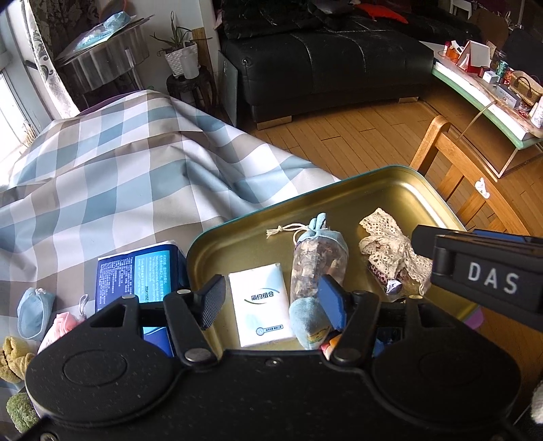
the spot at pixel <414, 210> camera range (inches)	11.5
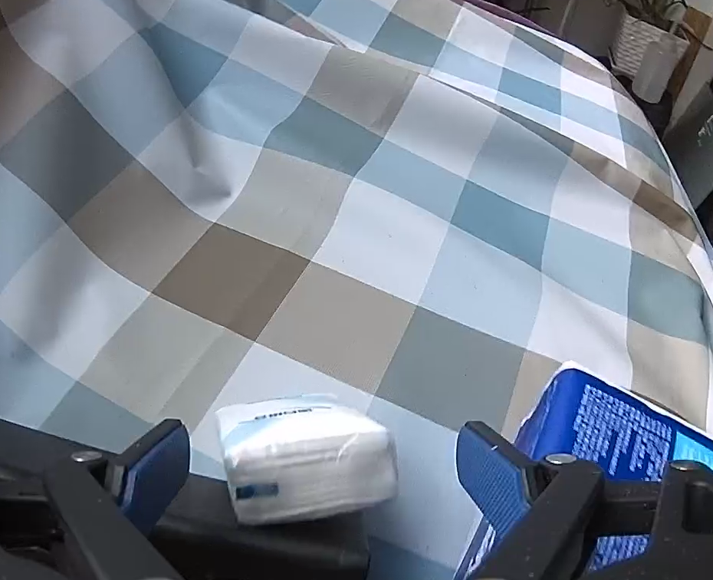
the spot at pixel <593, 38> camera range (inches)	39.2
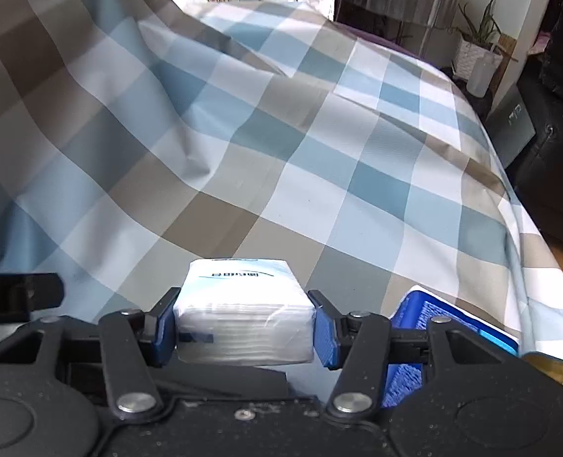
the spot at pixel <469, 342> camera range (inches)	3.2
